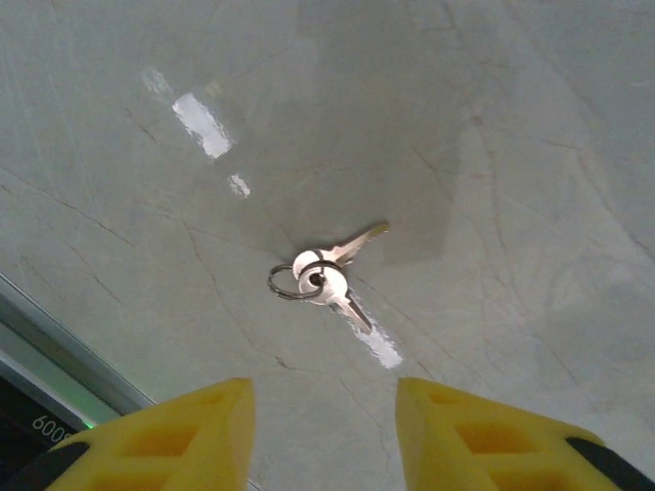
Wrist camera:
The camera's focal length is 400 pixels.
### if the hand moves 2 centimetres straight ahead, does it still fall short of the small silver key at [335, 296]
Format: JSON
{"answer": true}

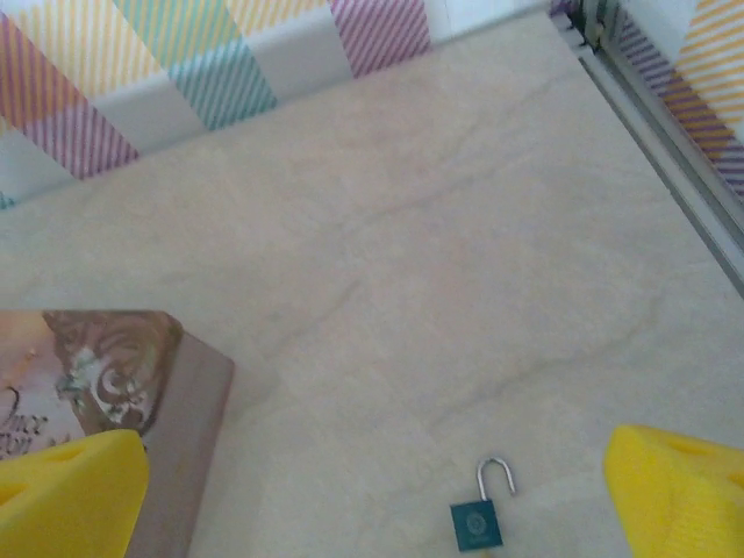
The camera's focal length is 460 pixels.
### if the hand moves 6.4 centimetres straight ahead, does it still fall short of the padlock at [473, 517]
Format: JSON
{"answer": true}

